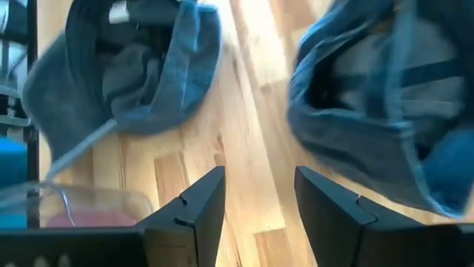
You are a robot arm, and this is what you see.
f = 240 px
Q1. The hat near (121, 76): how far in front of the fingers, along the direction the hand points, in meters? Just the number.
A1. 0.217

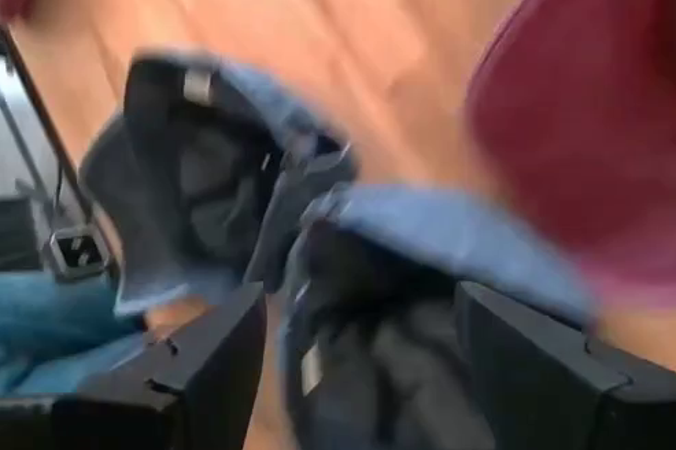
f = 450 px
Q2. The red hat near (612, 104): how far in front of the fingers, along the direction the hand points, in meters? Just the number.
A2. 0.128

